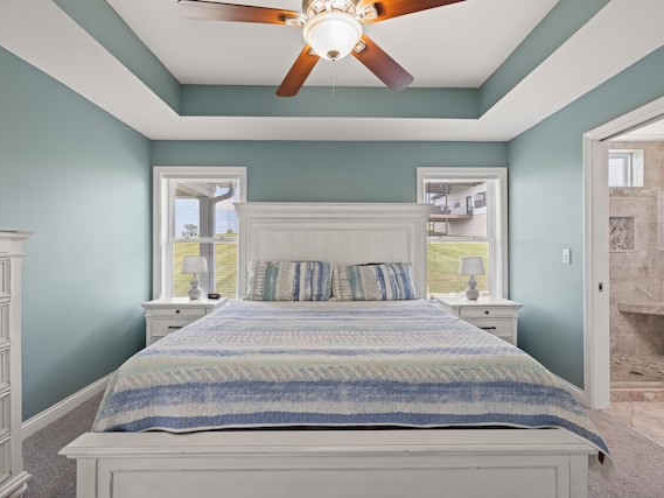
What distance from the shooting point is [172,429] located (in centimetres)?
137

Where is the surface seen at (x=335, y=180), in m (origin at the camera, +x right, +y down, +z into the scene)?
(0.04, -0.73, 3.76)

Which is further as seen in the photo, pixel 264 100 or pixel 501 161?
pixel 501 161

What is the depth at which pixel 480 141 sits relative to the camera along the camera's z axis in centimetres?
380

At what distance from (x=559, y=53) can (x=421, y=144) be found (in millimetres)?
1723

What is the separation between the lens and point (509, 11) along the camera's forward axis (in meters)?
2.20

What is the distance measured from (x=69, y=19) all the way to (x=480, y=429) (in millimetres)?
2708

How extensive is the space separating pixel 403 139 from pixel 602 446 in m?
3.06

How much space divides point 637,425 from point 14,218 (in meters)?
4.26

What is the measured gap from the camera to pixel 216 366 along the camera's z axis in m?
1.45

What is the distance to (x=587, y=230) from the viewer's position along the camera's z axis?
8.61ft

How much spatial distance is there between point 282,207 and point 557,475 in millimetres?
2936

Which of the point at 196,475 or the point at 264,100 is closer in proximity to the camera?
the point at 196,475

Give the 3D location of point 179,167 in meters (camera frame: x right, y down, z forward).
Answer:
(-1.61, -0.86, 3.78)

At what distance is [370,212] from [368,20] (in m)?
2.08

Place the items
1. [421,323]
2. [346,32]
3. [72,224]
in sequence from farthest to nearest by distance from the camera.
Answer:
1. [72,224]
2. [421,323]
3. [346,32]

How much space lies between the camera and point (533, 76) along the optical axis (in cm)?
241

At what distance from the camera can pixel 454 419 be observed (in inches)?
54.9

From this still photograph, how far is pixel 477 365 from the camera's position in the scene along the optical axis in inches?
57.4

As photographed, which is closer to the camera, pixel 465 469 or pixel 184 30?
pixel 465 469

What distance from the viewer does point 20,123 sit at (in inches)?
87.1

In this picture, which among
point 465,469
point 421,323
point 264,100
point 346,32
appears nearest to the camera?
point 465,469

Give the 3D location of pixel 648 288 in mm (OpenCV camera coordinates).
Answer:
(3386, 425, 3761)
